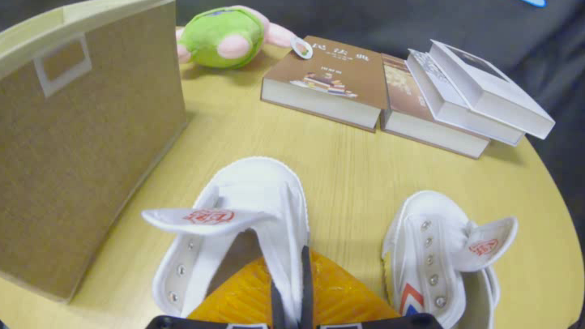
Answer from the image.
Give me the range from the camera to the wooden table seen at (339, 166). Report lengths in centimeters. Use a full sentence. In this image, the depth of the wooden table seen at (339, 166) is roughly 29.1 cm.
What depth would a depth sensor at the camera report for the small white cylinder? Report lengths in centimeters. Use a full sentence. This photo doesn't show any small white cylinder.
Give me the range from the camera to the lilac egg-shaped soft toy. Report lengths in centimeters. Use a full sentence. No lilac egg-shaped soft toy in view, so I can't say.
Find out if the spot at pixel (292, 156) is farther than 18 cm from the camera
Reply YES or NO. YES
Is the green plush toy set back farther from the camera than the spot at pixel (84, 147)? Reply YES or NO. YES
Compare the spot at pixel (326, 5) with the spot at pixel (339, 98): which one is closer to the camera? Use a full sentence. For the spot at pixel (326, 5) versus the spot at pixel (339, 98), closer to the camera is the spot at pixel (339, 98).
